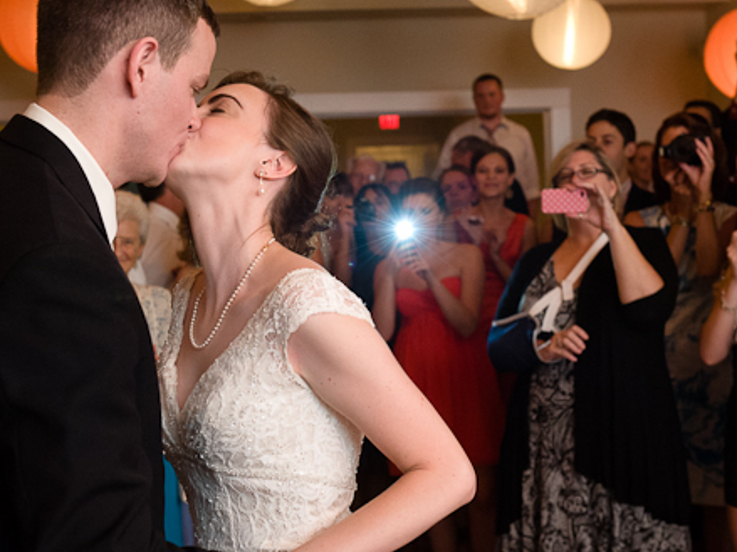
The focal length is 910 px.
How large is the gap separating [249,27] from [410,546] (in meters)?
3.58

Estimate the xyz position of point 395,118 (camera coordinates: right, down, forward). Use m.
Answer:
(0.13, -0.76, 4.34)

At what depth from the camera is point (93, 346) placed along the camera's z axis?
76 centimetres

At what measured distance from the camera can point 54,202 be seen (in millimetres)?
811

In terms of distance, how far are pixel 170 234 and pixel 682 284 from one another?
1759 millimetres

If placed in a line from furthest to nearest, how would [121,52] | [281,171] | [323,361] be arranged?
[281,171] → [323,361] → [121,52]

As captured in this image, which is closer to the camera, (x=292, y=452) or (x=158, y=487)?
(x=158, y=487)

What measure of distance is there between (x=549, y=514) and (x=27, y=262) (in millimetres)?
1852

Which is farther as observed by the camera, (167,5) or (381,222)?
(381,222)

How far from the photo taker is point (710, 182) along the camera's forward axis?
2.88 metres

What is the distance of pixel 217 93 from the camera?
1346 millimetres

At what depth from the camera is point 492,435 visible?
9.69 ft

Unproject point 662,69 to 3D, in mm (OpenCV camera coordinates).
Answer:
(1890, -1329, 5813)

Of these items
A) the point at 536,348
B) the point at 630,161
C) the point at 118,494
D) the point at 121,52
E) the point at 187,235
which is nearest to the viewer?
the point at 118,494

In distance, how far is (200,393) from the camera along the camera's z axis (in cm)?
121

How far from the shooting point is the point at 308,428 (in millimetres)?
1181

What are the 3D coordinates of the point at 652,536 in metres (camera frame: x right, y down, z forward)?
(0.70, 0.64, 2.26)

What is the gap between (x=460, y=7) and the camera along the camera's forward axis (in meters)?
5.47

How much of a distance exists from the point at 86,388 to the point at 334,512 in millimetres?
550

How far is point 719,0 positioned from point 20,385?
5617 mm

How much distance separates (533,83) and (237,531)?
16.4 feet

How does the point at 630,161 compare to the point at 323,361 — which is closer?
the point at 323,361

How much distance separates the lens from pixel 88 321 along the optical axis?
76 cm
